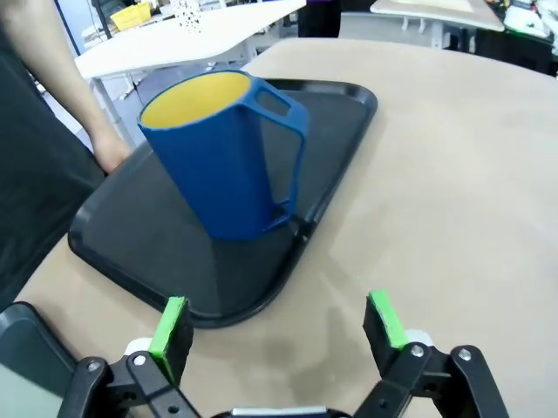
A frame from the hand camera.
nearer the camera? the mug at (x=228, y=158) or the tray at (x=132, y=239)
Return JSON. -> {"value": "mug"}
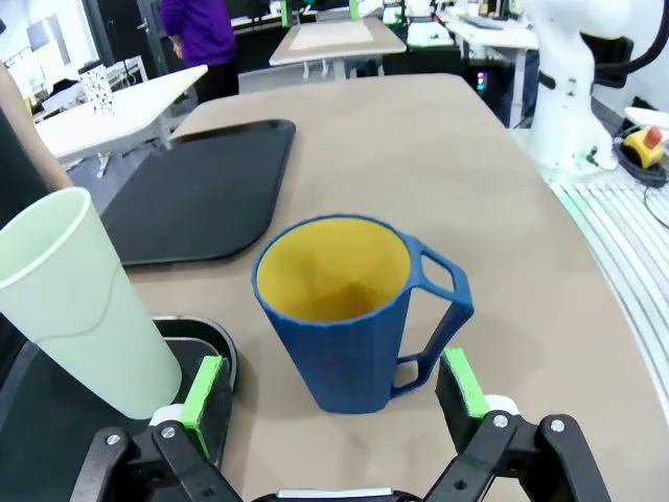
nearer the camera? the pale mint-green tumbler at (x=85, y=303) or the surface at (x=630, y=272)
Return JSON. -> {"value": "pale mint-green tumbler at (x=85, y=303)"}
